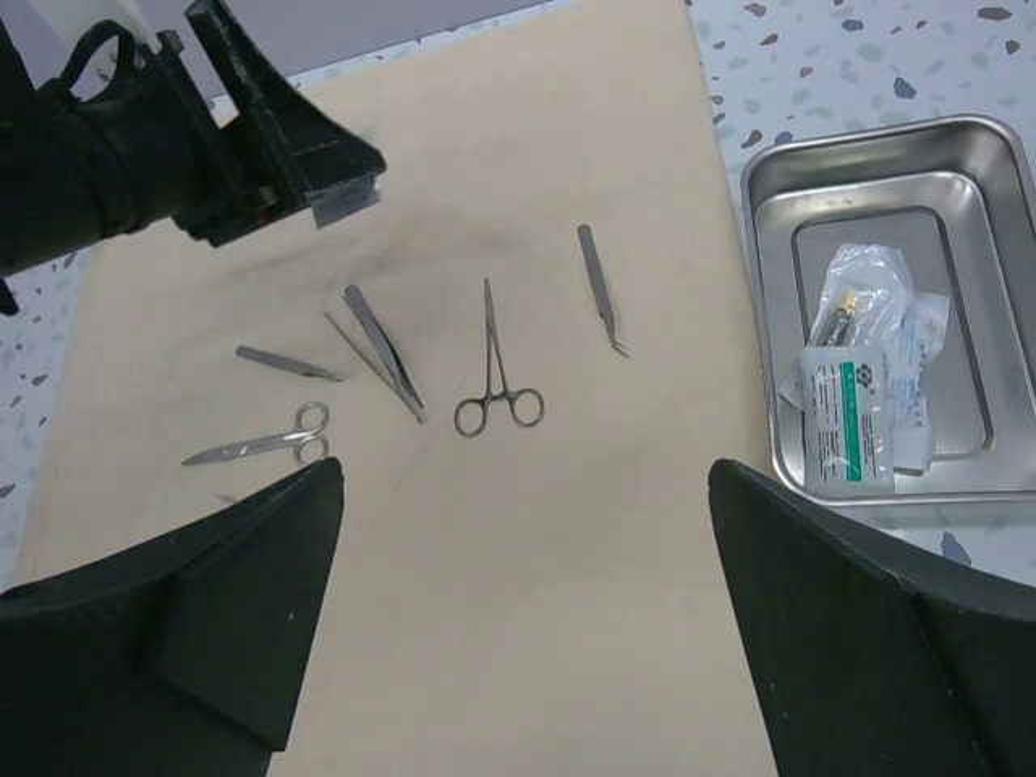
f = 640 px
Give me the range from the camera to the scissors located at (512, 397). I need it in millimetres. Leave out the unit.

453

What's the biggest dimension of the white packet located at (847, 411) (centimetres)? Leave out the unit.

9

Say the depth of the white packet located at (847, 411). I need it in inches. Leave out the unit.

15

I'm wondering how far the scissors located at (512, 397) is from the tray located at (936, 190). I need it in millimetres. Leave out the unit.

317

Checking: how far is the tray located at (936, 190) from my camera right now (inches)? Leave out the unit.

17

